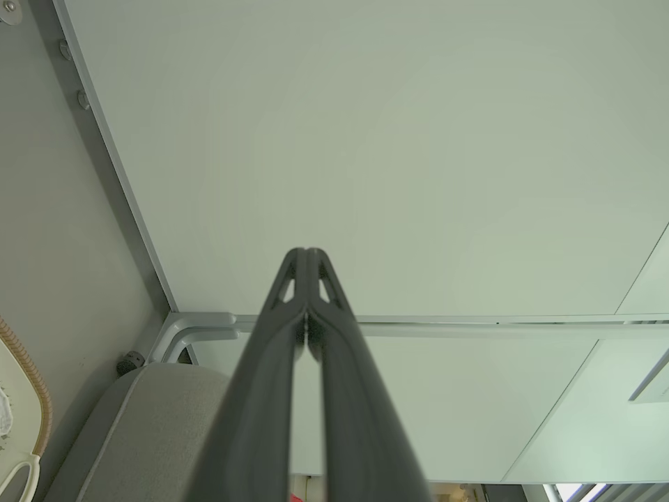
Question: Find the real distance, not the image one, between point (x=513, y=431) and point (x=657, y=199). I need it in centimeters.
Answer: 79.1 centimeters

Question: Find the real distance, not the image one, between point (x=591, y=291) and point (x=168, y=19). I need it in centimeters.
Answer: 103.9 centimeters

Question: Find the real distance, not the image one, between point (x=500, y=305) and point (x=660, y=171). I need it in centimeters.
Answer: 39.1 centimeters

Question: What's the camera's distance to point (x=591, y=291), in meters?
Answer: 0.826 meters

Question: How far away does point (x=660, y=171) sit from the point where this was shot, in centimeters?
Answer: 68.2 centimeters

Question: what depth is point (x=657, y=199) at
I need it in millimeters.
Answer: 709 millimeters

